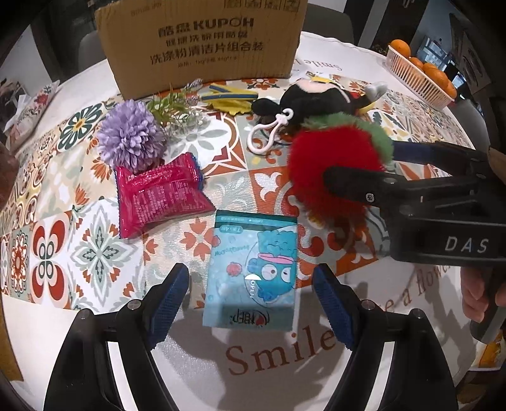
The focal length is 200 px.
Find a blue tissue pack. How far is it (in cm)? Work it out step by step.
Pixel: (252, 273)
Edge pixels: (208, 267), (296, 276)
Size in the image = √((296 − 208)² + (276 − 267)²) = 88 px
Physical size ≈ 5.0 cm
Depth = focal length × physical size / size in the image = 200 × 5.0 / 88 = 11.4 cm
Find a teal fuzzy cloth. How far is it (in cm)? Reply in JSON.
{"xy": [382, 143], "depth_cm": 10.9}
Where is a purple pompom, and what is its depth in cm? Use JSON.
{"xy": [130, 136], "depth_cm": 11.6}
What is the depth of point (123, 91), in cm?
17.0
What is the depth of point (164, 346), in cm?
10.5
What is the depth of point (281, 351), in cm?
11.1
